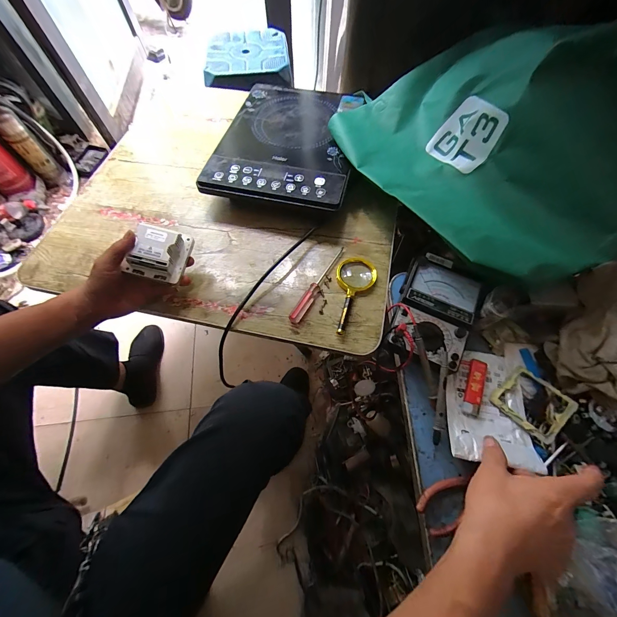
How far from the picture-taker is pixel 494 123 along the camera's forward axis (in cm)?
48.0

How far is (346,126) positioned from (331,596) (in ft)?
3.35

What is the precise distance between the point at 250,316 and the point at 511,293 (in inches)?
15.65

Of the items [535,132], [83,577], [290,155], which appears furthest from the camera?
[290,155]

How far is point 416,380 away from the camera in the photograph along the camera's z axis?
1.423ft

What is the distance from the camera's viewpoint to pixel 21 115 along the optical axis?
1.05m

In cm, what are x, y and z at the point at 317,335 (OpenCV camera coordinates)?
(1.4, 4.4, 46.0)

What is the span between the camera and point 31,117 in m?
1.09

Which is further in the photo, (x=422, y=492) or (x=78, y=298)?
(x=78, y=298)

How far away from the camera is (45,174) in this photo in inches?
46.83

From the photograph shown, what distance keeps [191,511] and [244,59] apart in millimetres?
1147

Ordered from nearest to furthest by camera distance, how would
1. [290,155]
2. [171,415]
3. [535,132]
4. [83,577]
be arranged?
[83,577] < [535,132] < [290,155] < [171,415]

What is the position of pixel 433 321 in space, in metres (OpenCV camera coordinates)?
(0.194, 0.020, 0.441)

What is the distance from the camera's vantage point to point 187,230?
1.835 feet

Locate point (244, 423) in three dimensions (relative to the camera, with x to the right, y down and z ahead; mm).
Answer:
(-83, 149, 369)

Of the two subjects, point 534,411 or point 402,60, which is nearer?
point 534,411

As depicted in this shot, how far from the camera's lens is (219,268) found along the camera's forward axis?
20.58 inches

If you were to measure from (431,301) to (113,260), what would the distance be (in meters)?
0.48

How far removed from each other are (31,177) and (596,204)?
5.893 feet

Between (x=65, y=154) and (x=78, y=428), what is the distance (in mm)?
1137

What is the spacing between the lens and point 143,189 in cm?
62.1

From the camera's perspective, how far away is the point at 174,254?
443mm
